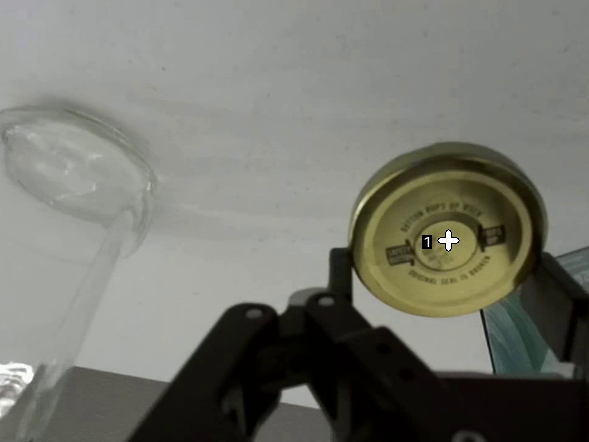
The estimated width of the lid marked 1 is 6.7 cm.
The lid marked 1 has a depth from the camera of 15.9 cm.
